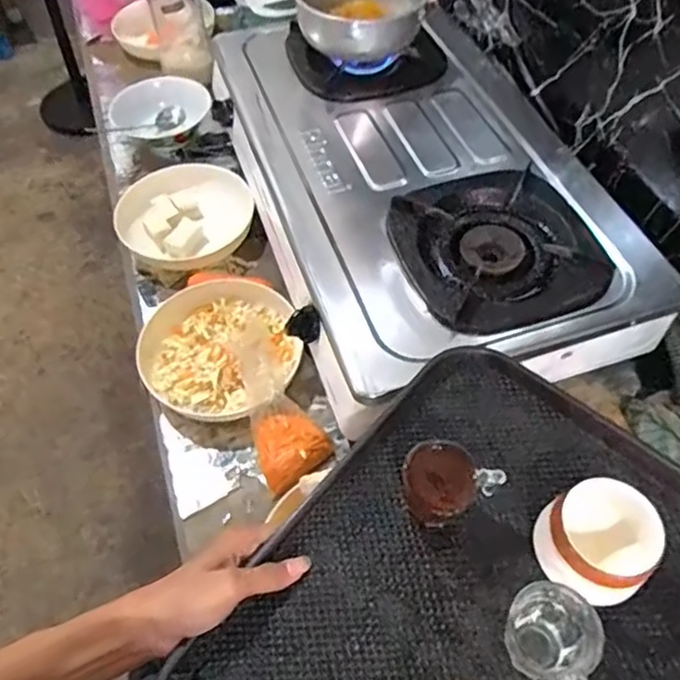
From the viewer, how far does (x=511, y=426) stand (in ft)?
1.79

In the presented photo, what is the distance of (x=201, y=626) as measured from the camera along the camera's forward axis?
437 mm

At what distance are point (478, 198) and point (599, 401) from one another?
268mm

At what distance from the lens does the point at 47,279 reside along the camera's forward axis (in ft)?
5.67

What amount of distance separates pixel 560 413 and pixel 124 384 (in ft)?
4.27

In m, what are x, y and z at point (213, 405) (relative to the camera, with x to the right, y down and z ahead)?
(-0.141, 0.073, 0.691)

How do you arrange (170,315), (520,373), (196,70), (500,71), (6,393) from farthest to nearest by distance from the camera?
(6,393) > (196,70) > (500,71) > (170,315) > (520,373)

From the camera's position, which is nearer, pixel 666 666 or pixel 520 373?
pixel 666 666

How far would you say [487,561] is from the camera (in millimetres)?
483

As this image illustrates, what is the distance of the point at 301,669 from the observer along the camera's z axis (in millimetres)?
443

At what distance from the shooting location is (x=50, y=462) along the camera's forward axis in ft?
4.80

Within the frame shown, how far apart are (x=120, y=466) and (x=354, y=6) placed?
3.593 feet

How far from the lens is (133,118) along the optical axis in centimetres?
96.7

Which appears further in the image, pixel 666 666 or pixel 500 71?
pixel 500 71

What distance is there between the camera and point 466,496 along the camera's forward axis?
1.514 ft

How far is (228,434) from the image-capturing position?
0.70 metres

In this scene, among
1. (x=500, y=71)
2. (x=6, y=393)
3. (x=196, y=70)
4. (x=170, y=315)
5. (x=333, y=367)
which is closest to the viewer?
(x=333, y=367)

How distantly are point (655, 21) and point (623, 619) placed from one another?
1.856 feet

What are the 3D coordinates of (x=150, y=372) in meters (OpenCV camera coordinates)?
(-0.220, 0.038, 0.718)

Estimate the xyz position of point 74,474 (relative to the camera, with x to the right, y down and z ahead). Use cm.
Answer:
(-61.7, 31.3, 144.1)

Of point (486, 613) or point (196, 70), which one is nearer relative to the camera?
point (486, 613)

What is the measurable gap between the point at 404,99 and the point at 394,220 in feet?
0.84

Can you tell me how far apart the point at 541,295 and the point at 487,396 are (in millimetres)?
155
